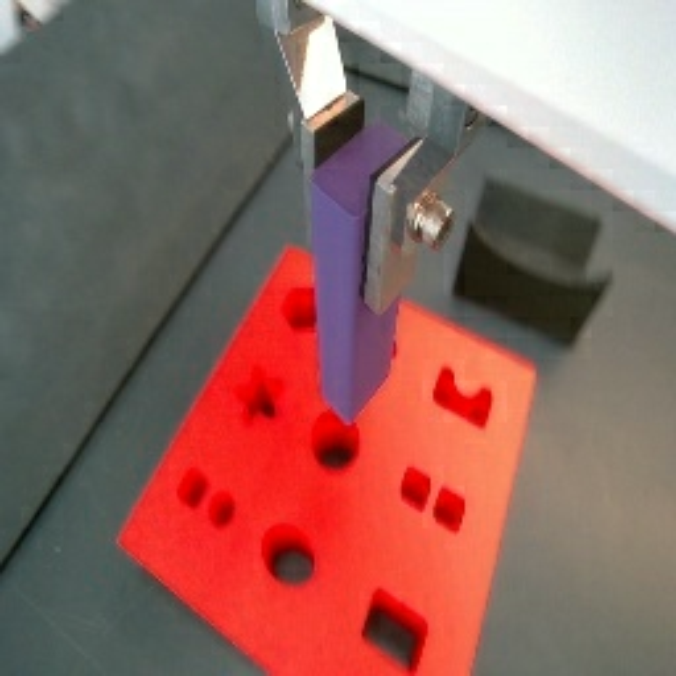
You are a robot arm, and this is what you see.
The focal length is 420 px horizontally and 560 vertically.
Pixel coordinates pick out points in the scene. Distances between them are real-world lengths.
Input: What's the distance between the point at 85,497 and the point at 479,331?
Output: The vector from the point at 85,497 to the point at 479,331 has a length of 36.7 centimeters.
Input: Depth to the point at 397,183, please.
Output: Judging by eye, the point at 397,183 is 10.9 centimeters from the camera.
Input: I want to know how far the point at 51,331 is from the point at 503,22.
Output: The point at 51,331 and the point at 503,22 sit about 37.8 centimeters from each other.
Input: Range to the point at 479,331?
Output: The estimated depth of the point at 479,331 from the camera is 39.9 centimeters.
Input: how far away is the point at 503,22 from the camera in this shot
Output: The distance between the lens and the point at 503,22 is 6.6 centimeters.
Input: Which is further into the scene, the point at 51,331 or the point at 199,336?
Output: Of the point at 51,331 and the point at 199,336, the more remote from the camera is the point at 199,336.
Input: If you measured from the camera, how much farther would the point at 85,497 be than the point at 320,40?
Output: In this image, the point at 85,497 is behind the point at 320,40 by roughly 22.0 centimeters.
